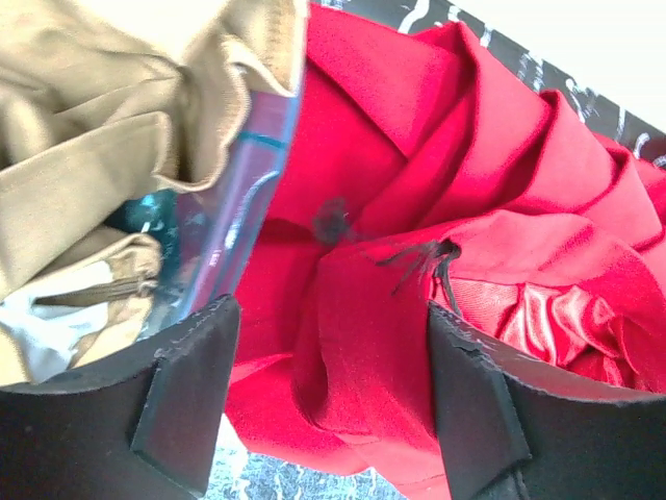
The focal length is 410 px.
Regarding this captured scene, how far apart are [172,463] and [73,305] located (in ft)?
0.411

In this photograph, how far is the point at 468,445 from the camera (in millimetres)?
94

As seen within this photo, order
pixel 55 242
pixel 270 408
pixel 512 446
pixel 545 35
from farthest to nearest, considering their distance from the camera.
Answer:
1. pixel 545 35
2. pixel 270 408
3. pixel 55 242
4. pixel 512 446

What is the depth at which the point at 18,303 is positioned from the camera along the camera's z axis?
6.63 inches

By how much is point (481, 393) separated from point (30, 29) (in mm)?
215

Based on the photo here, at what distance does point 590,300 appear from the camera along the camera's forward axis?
20.6 centimetres

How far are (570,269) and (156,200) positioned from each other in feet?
0.652

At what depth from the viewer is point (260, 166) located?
13.7 centimetres

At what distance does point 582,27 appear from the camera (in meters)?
0.243

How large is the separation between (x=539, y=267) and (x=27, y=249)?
20.9 centimetres

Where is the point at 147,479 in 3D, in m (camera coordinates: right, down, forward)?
(-0.037, 0.044, 0.079)

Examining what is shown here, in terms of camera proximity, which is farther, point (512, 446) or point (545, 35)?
point (545, 35)

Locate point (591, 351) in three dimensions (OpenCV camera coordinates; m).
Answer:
(0.137, 0.052, 0.214)

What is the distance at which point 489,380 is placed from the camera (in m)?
0.081

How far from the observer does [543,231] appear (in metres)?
0.178

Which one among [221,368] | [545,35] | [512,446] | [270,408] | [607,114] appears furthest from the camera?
[607,114]

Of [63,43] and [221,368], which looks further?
[63,43]

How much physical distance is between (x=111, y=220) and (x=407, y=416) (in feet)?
0.496

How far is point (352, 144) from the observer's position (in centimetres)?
21.1

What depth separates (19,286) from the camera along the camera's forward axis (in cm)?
14.2

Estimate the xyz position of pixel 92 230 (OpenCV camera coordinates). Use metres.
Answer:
(-0.098, -0.009, 0.163)

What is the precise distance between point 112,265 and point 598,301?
237mm

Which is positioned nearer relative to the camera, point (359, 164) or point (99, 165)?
point (99, 165)
